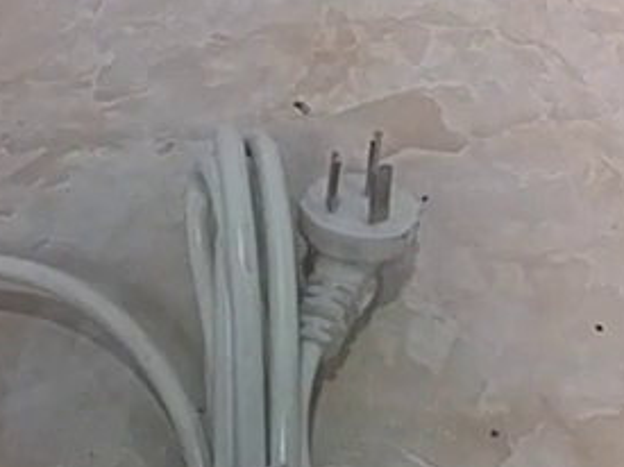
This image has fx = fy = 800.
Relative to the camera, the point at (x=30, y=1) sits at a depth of 31.6 centimetres.
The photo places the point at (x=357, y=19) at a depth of 29.8 centimetres.
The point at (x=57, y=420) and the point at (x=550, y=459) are 14.0 centimetres apart.
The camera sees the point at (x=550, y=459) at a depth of 20.7 centimetres.
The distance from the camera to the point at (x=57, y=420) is 21.8 centimetres.
